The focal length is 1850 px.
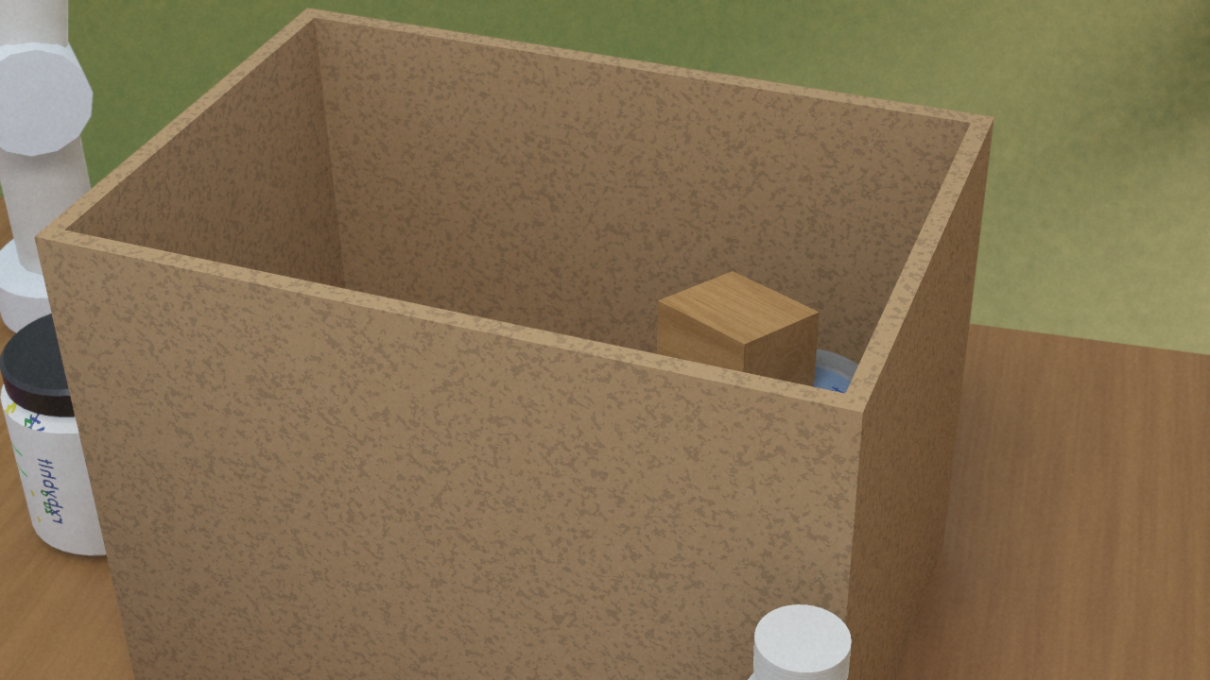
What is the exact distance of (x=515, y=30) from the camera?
283.6cm

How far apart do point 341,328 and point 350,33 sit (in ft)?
0.71

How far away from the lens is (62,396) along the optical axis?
2.580 feet

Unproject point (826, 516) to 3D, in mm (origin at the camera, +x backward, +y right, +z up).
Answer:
(-589, 71, -56)

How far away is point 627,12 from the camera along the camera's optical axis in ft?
9.46

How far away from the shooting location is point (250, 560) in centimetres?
70.7

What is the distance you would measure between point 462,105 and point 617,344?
5.10 inches

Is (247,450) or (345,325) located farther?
(247,450)

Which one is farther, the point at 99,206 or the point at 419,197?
the point at 419,197

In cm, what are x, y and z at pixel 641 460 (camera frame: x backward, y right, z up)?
(-60.5, 1.2, -3.9)

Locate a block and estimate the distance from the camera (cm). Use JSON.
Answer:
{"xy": [740, 329], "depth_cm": 69.9}

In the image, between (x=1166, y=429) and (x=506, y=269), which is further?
(x=1166, y=429)

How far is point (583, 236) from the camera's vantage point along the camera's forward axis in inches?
31.80

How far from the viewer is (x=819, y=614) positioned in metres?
0.58

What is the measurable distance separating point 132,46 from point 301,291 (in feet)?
7.60

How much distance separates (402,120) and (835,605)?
0.32 metres

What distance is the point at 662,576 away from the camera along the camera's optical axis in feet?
2.07

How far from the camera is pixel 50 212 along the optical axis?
0.95 metres
